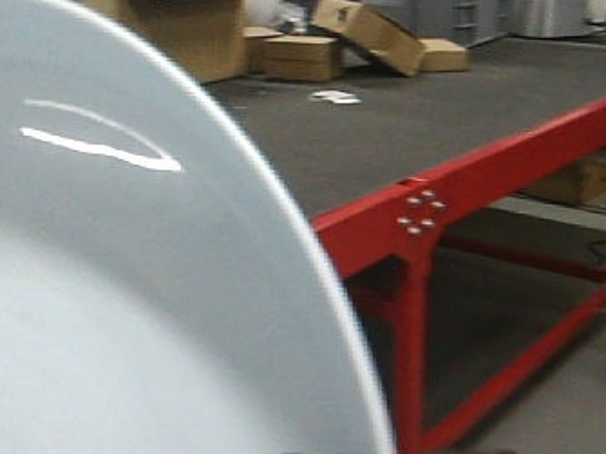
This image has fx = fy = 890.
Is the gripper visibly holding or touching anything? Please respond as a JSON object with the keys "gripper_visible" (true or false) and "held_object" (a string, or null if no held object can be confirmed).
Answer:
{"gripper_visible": false, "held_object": null}
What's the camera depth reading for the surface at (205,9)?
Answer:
224.4 centimetres
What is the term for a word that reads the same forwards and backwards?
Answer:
A palindrome
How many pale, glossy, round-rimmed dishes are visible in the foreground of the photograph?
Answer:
Only one
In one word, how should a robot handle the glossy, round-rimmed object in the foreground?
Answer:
Gently
